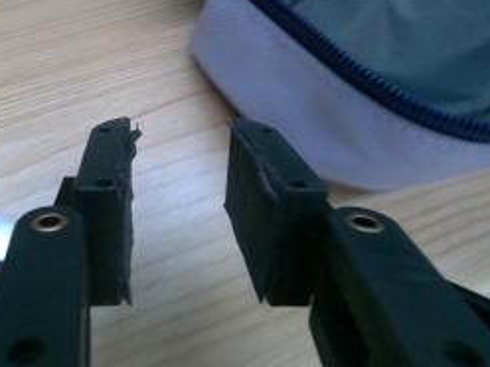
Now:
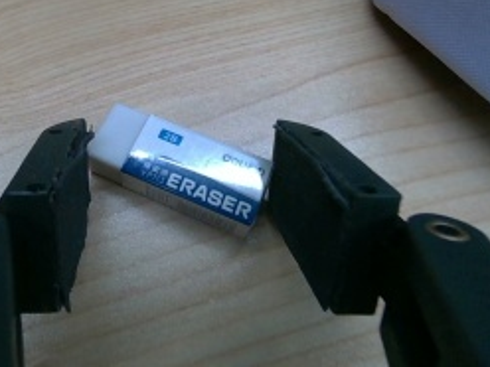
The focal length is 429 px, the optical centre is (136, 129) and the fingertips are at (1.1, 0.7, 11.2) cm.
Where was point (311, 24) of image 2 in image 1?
[141, 70]
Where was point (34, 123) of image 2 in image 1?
out of view
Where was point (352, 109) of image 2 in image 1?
[167, 140]
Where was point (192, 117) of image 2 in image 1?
[27, 158]
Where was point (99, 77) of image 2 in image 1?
out of view
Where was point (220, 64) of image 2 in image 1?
[59, 109]
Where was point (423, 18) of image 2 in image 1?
[215, 64]
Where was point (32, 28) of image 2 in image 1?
out of view
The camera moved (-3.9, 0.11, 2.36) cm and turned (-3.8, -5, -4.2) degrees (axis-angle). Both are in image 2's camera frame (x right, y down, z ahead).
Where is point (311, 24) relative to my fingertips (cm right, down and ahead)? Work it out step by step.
Match in image 1: (141, 70)
Lens distortion: small
With the camera's turn undone = (141, 70) rotated by (3.8, 5, 4.2) degrees = (184, 42)
Disparity in x = 184 - 311 = -127 px
Pixels from centre = 184 - 136 = 48 px
Depth = (focal length · move right - pixels from centre · move ahead) / disparity = (429 · (-3.9) - 48 · 2.36) / (-127) = (-1673.1 - 113.28) / (-127) = -1786.38 / (-127) = 14.1 cm
Right of the camera = (x - centre x) · depth / focal length = (311 - 136) · 14.1 / 429 = 5.8 cm
Down from the camera = (y - centre y) · depth / focal length = (24 - 129) · 14.1 / 429 = -3.5 cm
Offset = (right, down, depth) - fingertips = (5.8, -3.5, 14.1) - (1.1, 0.7, 11.2) = (4.7, -4.2, 2.9) cm
Would the fingertips close on that exact spot? no
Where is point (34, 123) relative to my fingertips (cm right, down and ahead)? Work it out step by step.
Match in image 1: out of view, so can't triangulate
Estimated depth ≈ 12.1 cm
Right of the camera = (x - centre x) · depth / focal length = (34 - 136) · 12.1 / 429 = -2.9 cm
Down from the camera = (y - centre y) · depth / focal length = (123 - 129) · 12.1 / 429 = -0.2 cm
Offset = (right, down, depth) - fingertips = (-2.9, -0.2, 12.1) - (1.1, 0.7, 11.2) = (-4.0, -0.9, 0.9) cm
Would the fingertips close on that exact spot? maybe
